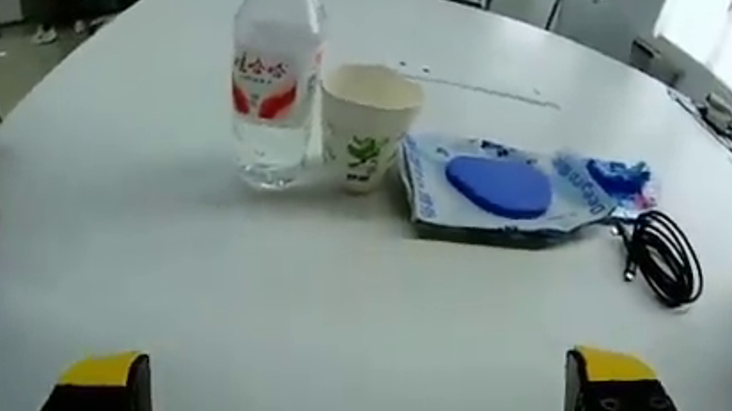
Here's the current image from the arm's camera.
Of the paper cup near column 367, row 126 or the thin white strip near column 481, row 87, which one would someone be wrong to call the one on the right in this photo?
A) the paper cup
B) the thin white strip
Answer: A)
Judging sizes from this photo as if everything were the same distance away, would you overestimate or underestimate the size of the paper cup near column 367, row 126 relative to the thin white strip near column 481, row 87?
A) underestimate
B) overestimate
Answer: B)
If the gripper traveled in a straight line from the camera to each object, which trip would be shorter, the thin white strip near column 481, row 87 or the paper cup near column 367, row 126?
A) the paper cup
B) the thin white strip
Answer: A)
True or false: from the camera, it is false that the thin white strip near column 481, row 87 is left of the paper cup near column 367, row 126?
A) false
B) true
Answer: B)
